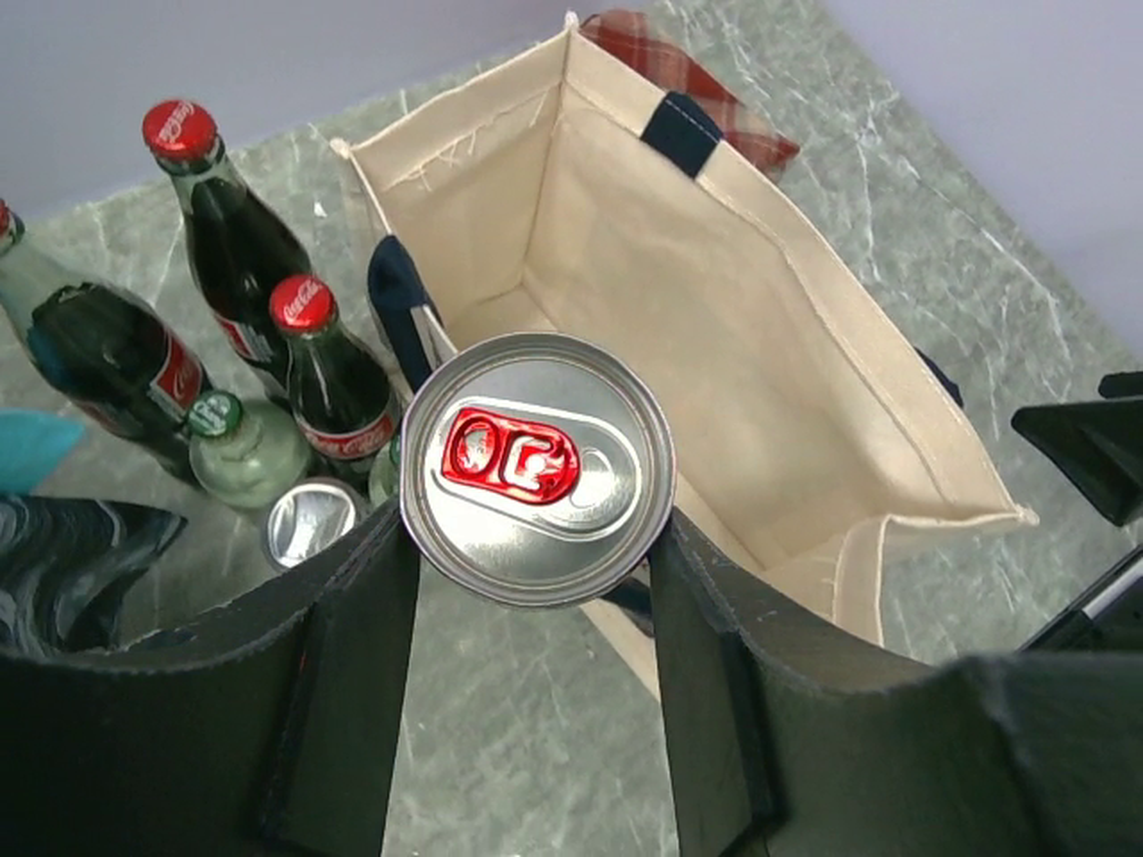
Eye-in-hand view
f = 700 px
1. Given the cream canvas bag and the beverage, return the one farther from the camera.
the cream canvas bag
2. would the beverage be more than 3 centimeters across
yep
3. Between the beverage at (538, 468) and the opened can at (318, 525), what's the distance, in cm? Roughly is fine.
approximately 27 centimeters
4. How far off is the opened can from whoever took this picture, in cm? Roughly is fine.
approximately 36 centimeters
